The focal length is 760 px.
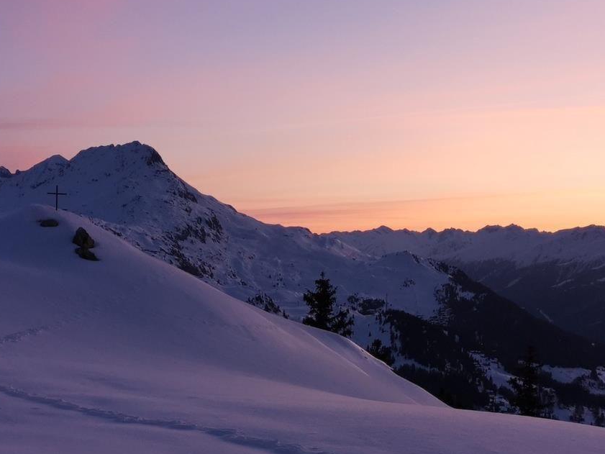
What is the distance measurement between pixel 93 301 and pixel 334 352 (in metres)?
14.4

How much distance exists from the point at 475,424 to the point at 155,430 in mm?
6915

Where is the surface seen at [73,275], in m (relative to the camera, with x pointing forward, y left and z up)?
(36.80, 11.44, -2.47)

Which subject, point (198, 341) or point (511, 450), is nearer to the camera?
point (511, 450)

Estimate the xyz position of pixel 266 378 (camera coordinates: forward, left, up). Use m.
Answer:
(28.73, 1.43, -5.91)

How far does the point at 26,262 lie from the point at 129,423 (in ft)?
85.7

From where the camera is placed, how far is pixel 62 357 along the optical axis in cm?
2335

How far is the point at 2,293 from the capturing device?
31.4 m

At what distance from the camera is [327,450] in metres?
12.6

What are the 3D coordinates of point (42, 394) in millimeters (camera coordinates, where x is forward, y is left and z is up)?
(16358, 5899, -3812)

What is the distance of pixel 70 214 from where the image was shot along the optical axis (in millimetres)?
43911

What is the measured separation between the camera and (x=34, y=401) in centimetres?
1553

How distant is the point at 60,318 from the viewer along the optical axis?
30.1 metres

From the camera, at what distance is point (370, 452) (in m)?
12.6

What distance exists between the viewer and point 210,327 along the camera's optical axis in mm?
33893

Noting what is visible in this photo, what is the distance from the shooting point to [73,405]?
15.3 meters

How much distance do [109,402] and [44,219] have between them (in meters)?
29.3

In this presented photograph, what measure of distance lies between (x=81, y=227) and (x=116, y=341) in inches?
583

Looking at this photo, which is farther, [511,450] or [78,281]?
[78,281]

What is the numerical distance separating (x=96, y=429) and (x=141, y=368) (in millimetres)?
10874

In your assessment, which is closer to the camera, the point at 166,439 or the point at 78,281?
the point at 166,439
